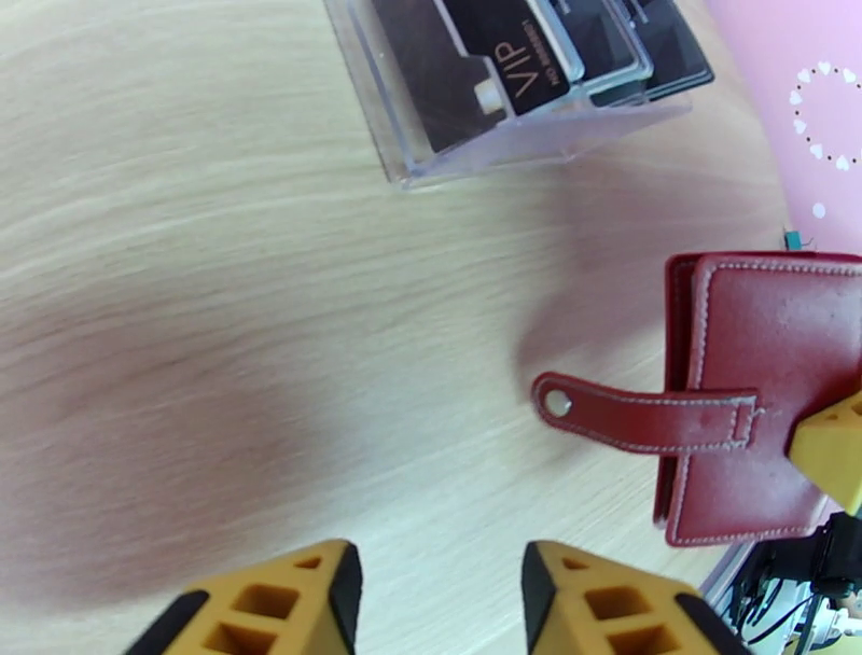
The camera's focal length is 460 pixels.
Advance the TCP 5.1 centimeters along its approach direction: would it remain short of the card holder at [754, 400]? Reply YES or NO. NO
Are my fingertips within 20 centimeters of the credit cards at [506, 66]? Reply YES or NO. YES
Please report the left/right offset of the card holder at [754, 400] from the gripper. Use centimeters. 9.6 right
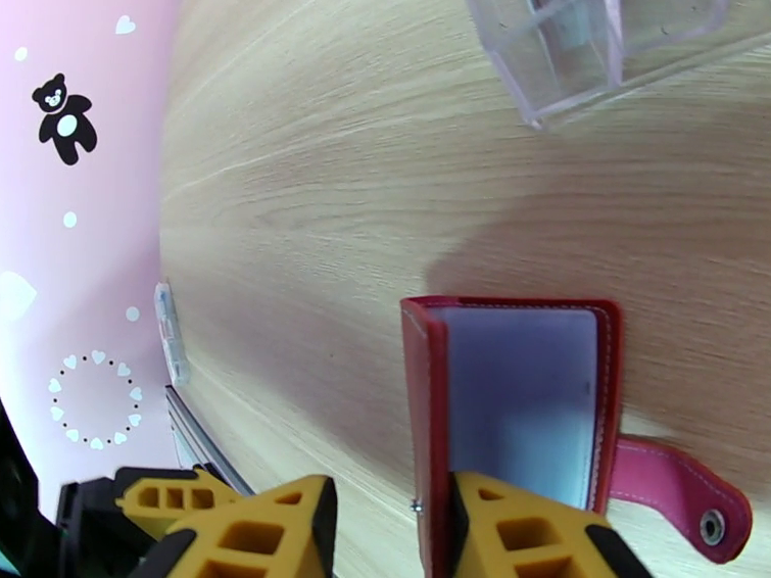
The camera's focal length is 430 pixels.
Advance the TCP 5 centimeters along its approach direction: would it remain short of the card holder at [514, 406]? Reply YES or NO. NO
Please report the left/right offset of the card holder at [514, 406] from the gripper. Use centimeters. 3.8 right
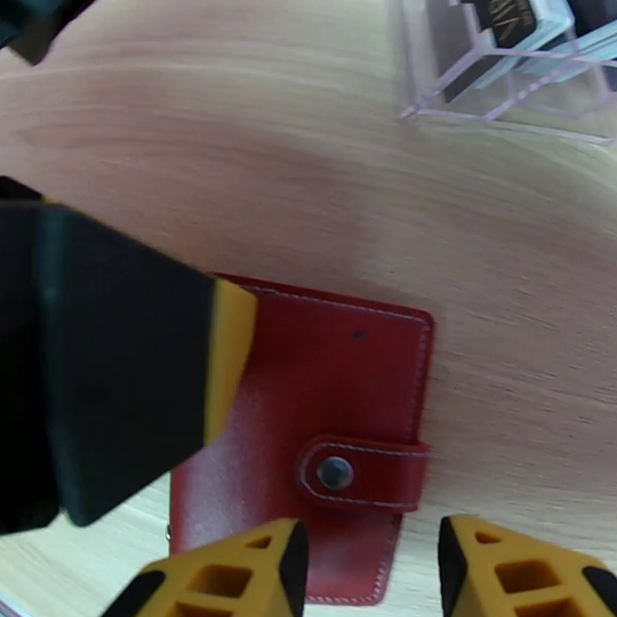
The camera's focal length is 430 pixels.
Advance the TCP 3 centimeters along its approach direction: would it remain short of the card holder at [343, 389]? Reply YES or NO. YES
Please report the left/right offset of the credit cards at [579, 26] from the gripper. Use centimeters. 6.8 right
